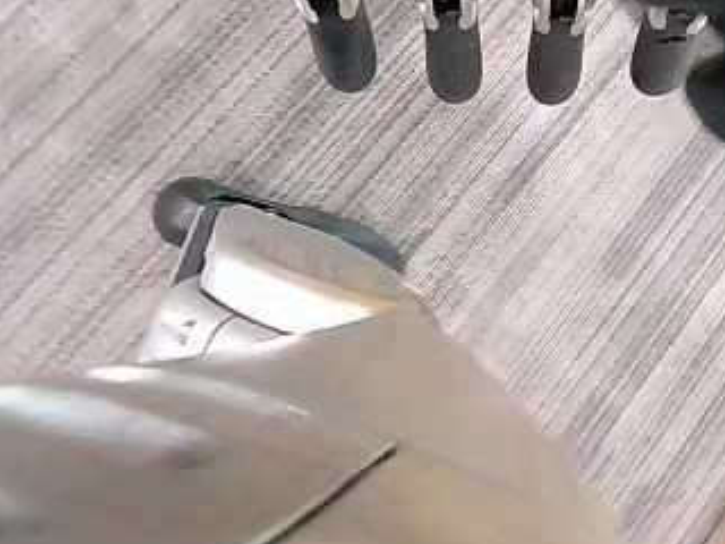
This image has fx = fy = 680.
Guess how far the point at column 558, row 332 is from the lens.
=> The camera is separated from the point at column 558, row 332 by 22.0 in.
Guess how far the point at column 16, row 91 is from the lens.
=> The camera is separated from the point at column 16, row 91 by 20.7 in.
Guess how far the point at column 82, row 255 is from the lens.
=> The camera is separated from the point at column 82, row 255 by 21.0 in.
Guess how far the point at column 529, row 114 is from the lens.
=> The camera is separated from the point at column 529, row 114 by 21.4 in.
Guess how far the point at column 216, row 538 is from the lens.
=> The camera is separated from the point at column 216, row 538 by 4.0 in.
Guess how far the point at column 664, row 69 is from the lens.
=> The camera is separated from the point at column 664, row 69 by 5.7 in.
